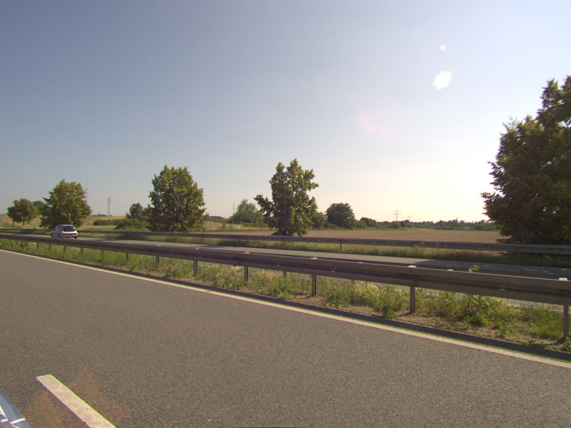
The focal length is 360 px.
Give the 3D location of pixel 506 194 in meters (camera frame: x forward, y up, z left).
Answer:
(17.92, 0.94, -10.77)

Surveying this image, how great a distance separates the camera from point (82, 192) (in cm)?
5522

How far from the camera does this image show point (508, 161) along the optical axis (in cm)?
1598

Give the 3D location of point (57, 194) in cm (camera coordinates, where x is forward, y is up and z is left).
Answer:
(5327, 285, 3501)

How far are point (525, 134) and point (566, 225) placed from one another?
4484mm

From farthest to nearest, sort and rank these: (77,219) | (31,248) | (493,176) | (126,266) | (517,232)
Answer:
(77,219) → (31,248) → (493,176) → (517,232) → (126,266)

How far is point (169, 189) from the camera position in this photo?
114 ft

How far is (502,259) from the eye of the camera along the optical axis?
1423 centimetres

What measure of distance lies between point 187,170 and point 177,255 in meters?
27.4

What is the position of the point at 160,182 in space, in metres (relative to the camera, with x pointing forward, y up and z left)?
(34.28, 3.01, 12.27)

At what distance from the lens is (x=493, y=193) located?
18.1 meters

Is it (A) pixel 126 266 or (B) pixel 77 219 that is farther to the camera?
(B) pixel 77 219

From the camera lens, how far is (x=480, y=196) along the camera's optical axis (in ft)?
59.7

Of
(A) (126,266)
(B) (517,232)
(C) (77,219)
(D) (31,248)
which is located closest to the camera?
(A) (126,266)

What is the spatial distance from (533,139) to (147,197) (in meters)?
30.1

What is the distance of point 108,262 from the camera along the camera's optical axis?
1243 cm

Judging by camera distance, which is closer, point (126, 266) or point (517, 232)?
point (126, 266)

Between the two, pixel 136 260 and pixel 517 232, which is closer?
pixel 136 260

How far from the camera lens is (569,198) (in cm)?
1414

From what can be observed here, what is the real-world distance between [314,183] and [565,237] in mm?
15497

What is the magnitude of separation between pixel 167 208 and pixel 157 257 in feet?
83.5

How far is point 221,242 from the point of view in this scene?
25.1 metres

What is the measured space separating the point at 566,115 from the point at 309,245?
12976mm
